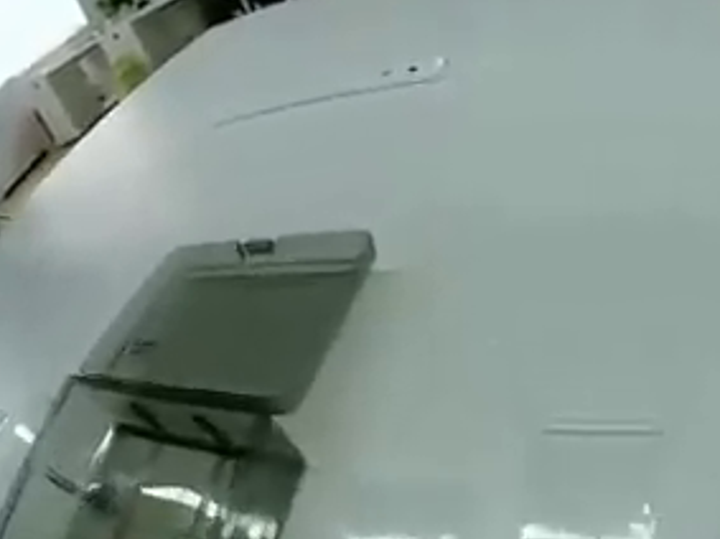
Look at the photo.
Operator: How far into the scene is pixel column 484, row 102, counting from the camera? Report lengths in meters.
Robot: The z-distance from the camera to pixel column 484, row 102 is 0.427 meters.
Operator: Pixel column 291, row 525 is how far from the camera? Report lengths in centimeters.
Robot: Measured from the camera, pixel column 291, row 525 is 21.9 centimeters away.
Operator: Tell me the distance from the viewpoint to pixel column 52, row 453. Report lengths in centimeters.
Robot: From the lens, pixel column 52, row 453 is about 26.7 centimeters away.
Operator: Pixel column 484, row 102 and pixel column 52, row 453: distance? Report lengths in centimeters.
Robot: The segment joining pixel column 484, row 102 and pixel column 52, row 453 has a length of 40.8 centimeters.
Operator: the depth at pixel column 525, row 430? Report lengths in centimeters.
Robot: The distance between the lens and pixel column 525, row 430 is 21.1 centimeters.
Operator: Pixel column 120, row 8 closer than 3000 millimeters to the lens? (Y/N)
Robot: N.
